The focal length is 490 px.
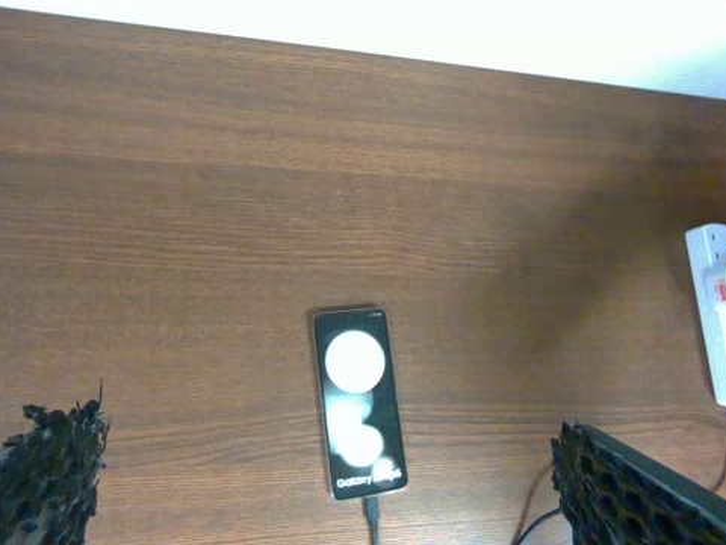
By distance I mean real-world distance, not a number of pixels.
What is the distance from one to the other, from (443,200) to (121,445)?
1.268ft

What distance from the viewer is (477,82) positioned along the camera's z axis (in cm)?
58.3

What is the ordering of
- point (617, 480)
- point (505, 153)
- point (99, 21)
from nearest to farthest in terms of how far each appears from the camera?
point (617, 480) < point (99, 21) < point (505, 153)

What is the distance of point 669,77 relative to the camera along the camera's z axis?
2.093 ft

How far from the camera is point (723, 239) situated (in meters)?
0.593

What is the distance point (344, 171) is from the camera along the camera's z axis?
0.508 m

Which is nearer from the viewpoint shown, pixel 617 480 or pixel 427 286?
pixel 617 480

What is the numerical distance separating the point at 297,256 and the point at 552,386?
0.294 meters

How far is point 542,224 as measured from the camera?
56.0 cm

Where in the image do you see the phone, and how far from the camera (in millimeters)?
[357,401], 450 millimeters

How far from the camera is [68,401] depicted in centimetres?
39.0

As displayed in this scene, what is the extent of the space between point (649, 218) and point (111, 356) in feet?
1.998

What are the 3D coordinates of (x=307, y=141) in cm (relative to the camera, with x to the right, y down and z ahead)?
(-5.8, -13.5, 50.5)

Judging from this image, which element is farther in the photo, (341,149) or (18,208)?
(341,149)

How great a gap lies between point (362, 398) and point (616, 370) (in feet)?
0.945

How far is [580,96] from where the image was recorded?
621 millimetres

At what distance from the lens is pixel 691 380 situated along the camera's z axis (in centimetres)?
56.4

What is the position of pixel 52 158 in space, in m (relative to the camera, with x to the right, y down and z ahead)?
(-0.284, -0.104, 0.431)
